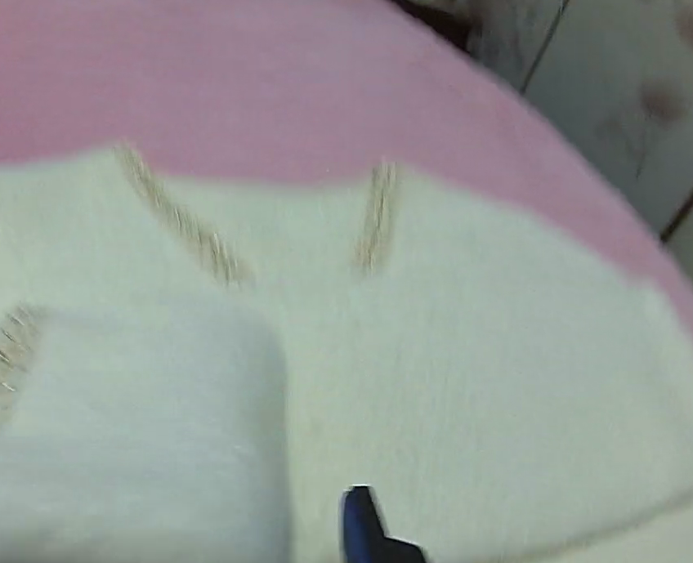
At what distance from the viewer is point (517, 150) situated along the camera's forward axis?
20.90 inches

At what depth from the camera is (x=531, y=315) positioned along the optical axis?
0.280 m

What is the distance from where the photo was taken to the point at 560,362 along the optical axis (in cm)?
25.8

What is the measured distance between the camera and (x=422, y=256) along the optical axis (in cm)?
29.1

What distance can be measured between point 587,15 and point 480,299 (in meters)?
1.378

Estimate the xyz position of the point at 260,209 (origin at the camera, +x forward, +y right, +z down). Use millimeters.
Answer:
(289, -49, -42)

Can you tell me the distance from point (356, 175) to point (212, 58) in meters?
0.234

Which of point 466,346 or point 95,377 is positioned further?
point 466,346

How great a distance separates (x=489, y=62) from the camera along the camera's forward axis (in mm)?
1613

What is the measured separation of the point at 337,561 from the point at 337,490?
0.085 feet

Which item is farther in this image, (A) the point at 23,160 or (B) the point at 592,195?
(B) the point at 592,195

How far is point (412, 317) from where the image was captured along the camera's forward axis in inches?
9.67

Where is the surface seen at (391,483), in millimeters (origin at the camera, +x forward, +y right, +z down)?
(173, 18, 73)

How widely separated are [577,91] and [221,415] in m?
1.457

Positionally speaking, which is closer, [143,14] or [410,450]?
[410,450]

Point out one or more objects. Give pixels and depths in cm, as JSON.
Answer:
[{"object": "pink bed", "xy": [192, 68], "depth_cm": 43.6}]

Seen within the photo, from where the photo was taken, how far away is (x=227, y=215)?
10.80 inches

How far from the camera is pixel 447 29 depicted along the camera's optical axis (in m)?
1.493
